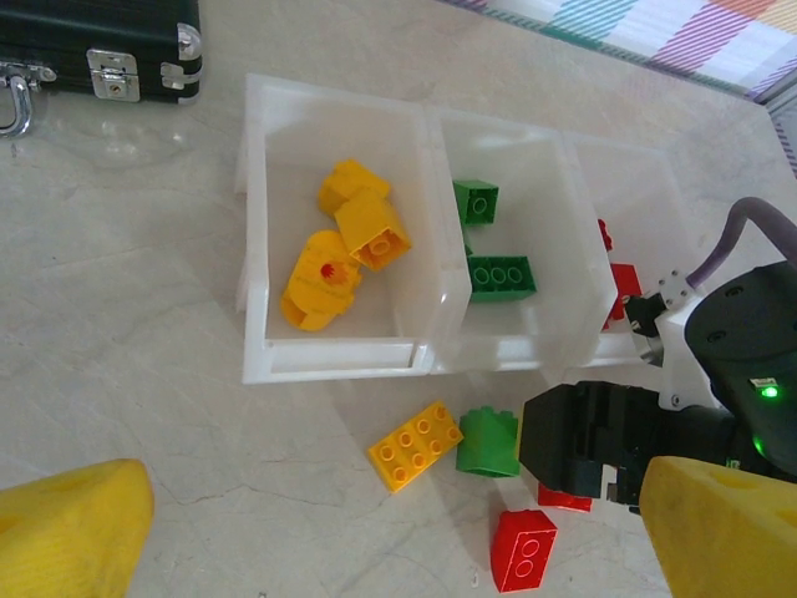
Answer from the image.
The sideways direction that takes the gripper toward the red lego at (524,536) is right.
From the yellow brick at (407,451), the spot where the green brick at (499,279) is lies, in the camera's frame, 7.4 cm to the right, 11.6 cm up and 6.3 cm forward.
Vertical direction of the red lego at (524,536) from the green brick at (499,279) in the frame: down
